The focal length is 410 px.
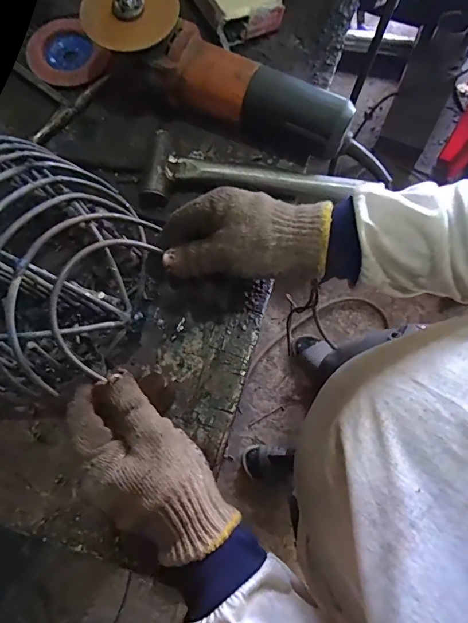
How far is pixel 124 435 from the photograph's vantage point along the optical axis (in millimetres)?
291

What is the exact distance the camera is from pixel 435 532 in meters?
0.213

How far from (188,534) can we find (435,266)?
25.8 cm

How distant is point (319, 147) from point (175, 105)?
16.3 centimetres

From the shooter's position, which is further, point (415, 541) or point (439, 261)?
point (439, 261)

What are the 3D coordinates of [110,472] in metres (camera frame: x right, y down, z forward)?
(-0.082, 0.107, 0.273)

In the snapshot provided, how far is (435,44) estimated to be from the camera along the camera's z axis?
1.218 metres

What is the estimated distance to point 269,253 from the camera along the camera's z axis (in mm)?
317

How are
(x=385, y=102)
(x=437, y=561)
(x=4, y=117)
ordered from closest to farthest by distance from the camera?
1. (x=437, y=561)
2. (x=4, y=117)
3. (x=385, y=102)

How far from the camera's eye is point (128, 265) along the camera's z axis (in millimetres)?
422

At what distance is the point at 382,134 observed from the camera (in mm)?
1359

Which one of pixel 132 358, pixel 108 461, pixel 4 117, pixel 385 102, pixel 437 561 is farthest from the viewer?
pixel 385 102

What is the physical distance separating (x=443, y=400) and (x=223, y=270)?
17.9 cm

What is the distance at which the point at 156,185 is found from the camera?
414 millimetres

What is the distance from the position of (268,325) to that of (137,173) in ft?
2.973

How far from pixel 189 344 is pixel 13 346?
6.08 inches

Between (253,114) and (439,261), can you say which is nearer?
(439,261)

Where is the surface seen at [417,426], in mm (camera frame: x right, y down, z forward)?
(111, 69, 249)

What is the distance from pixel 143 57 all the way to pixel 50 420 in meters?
0.360

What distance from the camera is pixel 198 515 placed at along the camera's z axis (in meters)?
0.272

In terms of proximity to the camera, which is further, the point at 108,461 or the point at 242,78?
the point at 242,78

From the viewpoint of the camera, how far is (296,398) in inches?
49.37

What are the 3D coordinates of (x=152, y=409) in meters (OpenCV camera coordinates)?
(-0.060, 0.072, 0.300)
